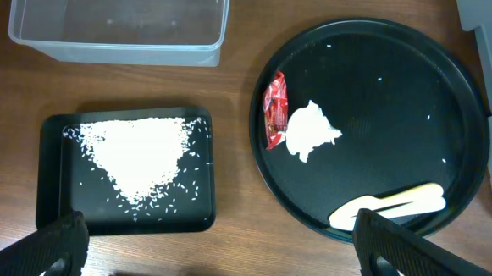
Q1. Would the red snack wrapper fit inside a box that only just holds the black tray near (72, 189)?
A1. Yes

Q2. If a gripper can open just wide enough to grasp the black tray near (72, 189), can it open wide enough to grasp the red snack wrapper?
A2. Yes

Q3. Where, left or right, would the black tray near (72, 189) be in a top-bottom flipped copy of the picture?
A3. Left

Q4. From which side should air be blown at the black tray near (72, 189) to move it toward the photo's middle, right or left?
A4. Left

